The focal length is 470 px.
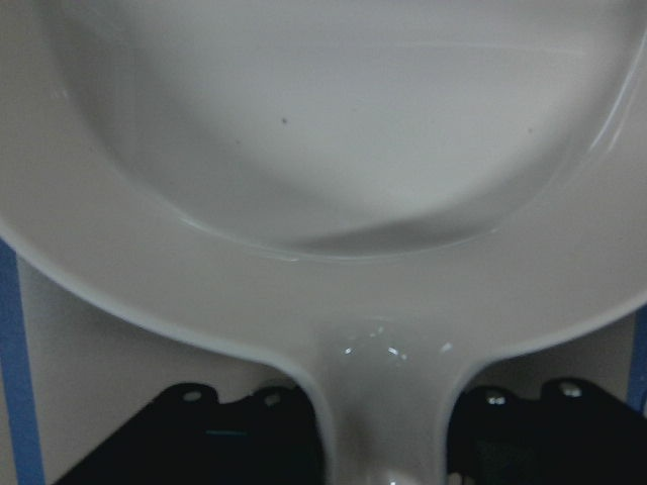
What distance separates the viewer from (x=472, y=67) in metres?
0.160

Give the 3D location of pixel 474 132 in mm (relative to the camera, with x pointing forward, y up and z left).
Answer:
(164, 37, -49)

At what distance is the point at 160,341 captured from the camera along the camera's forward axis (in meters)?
0.168

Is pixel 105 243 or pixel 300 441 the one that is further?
pixel 105 243

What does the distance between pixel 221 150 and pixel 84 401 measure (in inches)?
4.02

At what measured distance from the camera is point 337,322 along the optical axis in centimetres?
13.9

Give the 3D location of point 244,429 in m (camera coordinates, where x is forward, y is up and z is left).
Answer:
(0.098, -0.039, 0.018)

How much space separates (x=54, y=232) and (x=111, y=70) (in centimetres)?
5.8

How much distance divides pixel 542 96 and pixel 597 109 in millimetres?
21

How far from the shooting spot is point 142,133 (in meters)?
0.152

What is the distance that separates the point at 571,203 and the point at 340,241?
0.082 m

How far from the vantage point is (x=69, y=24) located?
0.143m

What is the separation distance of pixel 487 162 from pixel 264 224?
0.266 ft

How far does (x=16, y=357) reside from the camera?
0.536 feet

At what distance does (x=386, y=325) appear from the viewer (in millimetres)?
137

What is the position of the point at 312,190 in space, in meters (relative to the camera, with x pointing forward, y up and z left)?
(0.162, 0.017, 0.006)

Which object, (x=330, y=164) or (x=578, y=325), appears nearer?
(x=578, y=325)

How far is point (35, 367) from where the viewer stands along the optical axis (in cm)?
16.4

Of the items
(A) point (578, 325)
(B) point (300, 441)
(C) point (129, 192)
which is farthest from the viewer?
(C) point (129, 192)

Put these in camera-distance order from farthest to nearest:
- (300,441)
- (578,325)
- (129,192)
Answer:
(129,192)
(578,325)
(300,441)

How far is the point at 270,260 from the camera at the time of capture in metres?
0.160

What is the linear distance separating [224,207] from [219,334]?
0.166 feet
